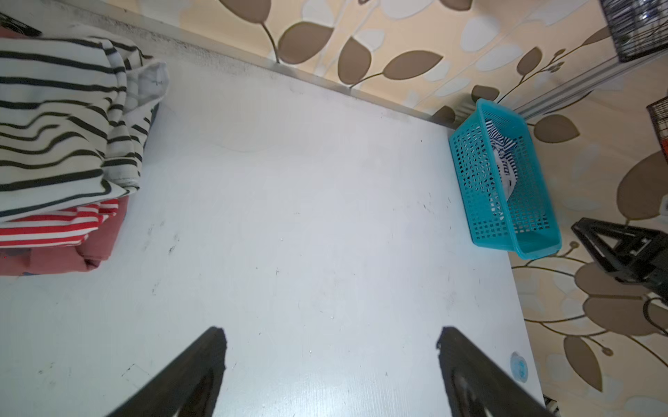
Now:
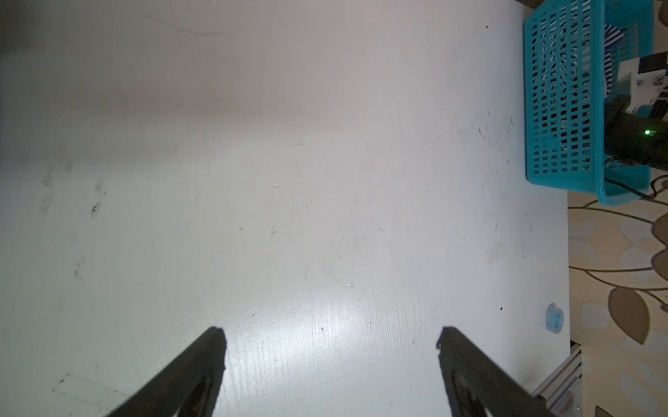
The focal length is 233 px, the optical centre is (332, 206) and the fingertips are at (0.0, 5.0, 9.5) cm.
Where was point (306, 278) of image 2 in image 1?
[298, 308]
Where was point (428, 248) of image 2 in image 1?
[393, 292]
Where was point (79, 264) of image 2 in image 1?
[156, 285]
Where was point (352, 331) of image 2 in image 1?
[334, 357]
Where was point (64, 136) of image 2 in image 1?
[163, 206]
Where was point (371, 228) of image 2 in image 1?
[347, 273]
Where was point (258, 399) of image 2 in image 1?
[259, 410]
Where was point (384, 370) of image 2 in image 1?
[362, 397]
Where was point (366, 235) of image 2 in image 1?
[344, 278]
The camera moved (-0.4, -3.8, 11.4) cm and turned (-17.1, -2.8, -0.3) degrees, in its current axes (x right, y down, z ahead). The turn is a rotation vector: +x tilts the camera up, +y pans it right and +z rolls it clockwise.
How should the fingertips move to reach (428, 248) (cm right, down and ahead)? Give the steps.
In image 1: (393, 292)
Lens distortion: small, but non-square pixels can throw off triangulation
Depth by eye ≈ 32.2 cm
Right of the camera ≈ 13.2 cm
Down from the camera ≈ 5.3 cm
Offset = (right, down, depth) - fingertips = (13.2, 5.3, 32.2) - (0.0, 5.0, 9.5) = (13.2, 0.3, 22.7) cm
Would closing now pinch that exact spot? no
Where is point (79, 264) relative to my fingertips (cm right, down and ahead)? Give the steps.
In image 1: (156, 285)
Lens distortion: small
Without the rotation = (156, 285) rotated by (17.1, 2.8, 0.3) degrees = (181, 210)
Shift in x = 181 - 79 = 102 px
Pixels from centre = 181 - 332 = -151 px
Depth = (focal length * move right - pixels from centre * move ahead) / shift = (233 * (-0.4) - (-151) * 11.4) / 102 = (-93.2 - (-1721.4)) / 102 = 1628.2 / 102 = 16.0 cm
Right of the camera ≈ -17.4 cm
Down from the camera ≈ 3.7 cm
Offset = (right, down, depth) - fingertips = (-17.4, 3.7, 16.0) - (0.0, 5.0, 9.5) = (-17.4, -1.3, 6.5) cm
Would closing now pinch that exact spot? no
